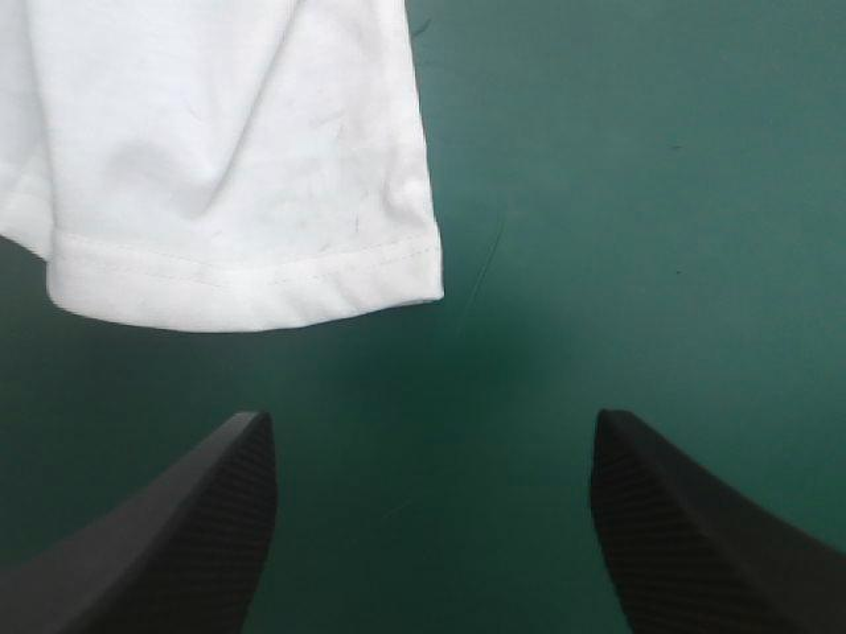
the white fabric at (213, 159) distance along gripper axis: 3.8 in
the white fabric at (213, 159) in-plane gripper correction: left 2.6 in and up 1.5 in
